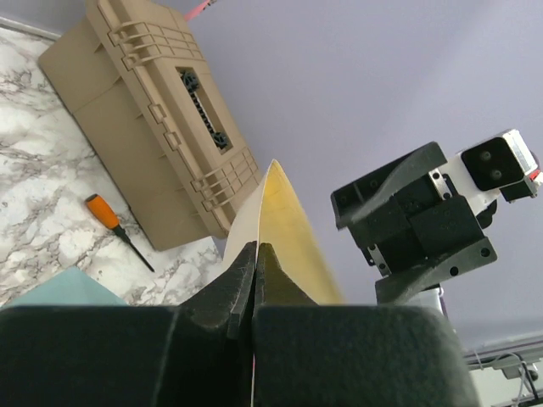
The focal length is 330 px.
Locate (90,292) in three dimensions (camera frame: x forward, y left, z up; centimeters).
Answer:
(51.6, 28.8, -13.2)

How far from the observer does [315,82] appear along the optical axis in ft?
2.56

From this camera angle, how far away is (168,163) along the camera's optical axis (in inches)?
22.99

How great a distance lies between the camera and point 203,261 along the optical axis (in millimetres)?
829

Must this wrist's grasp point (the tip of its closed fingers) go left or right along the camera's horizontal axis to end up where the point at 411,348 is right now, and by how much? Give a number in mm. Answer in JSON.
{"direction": "right", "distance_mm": 19}

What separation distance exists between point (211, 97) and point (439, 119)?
50.0 centimetres

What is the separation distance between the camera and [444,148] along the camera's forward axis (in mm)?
751

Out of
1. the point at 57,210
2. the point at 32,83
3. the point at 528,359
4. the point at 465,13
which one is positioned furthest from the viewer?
the point at 528,359

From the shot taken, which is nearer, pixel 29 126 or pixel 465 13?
pixel 29 126

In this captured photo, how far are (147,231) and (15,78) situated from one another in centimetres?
33.2

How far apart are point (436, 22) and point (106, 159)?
2.387ft

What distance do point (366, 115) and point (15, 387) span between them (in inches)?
32.03

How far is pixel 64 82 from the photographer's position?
57.7 cm

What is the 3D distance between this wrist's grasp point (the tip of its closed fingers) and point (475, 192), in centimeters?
24.2

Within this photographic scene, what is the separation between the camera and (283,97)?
2.639ft

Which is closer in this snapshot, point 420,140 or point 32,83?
point 32,83

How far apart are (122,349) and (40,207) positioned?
0.57 metres

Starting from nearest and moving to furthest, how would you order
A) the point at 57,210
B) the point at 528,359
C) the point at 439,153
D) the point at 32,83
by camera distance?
1. the point at 439,153
2. the point at 57,210
3. the point at 32,83
4. the point at 528,359

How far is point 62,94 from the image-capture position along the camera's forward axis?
588mm

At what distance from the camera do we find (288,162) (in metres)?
0.84

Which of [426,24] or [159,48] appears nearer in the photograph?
[159,48]

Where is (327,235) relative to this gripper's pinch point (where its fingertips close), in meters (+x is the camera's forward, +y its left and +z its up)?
(0.711, -0.143, -0.053)

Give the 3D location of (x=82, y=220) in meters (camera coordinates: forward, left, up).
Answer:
(0.552, 0.321, -0.021)

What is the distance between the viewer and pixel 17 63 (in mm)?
545

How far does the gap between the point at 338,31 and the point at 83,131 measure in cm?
57.4

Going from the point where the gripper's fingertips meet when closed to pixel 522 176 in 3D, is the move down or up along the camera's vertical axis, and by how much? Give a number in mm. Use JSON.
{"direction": "up", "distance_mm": 44}

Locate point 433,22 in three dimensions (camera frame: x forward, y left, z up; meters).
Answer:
(0.696, -0.336, 0.392)
